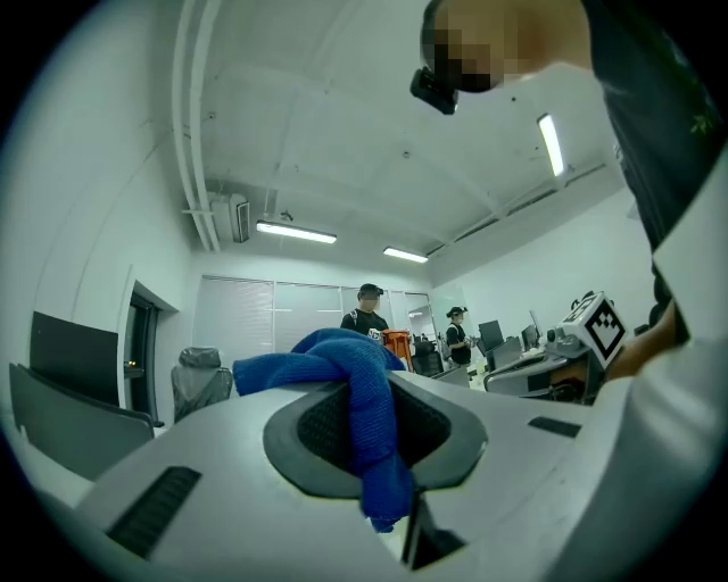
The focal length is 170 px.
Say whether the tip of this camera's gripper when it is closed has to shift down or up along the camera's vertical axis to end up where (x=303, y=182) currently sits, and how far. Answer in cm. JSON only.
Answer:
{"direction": "up", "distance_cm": 168.0}

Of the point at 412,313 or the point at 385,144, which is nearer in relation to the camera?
the point at 385,144

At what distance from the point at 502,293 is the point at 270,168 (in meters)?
4.746

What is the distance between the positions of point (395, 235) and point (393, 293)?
140.0 centimetres

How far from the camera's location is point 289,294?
8.807 feet

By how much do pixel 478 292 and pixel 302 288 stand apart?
12.359 feet

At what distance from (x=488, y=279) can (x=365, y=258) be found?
284.0cm

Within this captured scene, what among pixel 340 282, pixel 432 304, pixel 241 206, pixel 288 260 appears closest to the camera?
pixel 241 206

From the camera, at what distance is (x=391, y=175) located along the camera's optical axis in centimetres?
241.3

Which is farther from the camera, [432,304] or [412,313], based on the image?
[432,304]

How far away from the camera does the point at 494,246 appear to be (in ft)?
11.061

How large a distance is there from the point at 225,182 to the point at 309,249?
181.5cm

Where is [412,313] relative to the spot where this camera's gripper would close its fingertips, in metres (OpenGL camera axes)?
(1.080, -0.551, -3.919)

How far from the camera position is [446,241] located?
4.128 metres

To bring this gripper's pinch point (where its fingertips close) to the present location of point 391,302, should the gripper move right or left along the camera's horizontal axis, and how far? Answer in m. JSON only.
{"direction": "right", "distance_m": 0.544}

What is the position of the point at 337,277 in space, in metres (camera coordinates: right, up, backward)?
(-0.573, 0.196, -3.265)

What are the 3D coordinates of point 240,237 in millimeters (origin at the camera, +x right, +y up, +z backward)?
(-2048, 830, -2360)

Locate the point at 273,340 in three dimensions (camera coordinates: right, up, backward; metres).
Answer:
(-1.393, -0.783, -2.321)

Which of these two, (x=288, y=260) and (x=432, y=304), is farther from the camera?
(x=432, y=304)

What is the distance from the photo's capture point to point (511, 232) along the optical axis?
120.18 inches

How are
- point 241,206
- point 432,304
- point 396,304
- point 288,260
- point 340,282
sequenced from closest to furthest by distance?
1. point 241,206
2. point 288,260
3. point 340,282
4. point 396,304
5. point 432,304

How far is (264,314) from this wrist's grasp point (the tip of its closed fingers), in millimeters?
2779

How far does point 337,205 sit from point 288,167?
3.522 ft

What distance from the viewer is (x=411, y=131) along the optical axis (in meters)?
1.666

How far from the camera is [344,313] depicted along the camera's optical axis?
3.096m

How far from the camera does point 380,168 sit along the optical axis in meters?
2.276

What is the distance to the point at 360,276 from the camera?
3561 millimetres
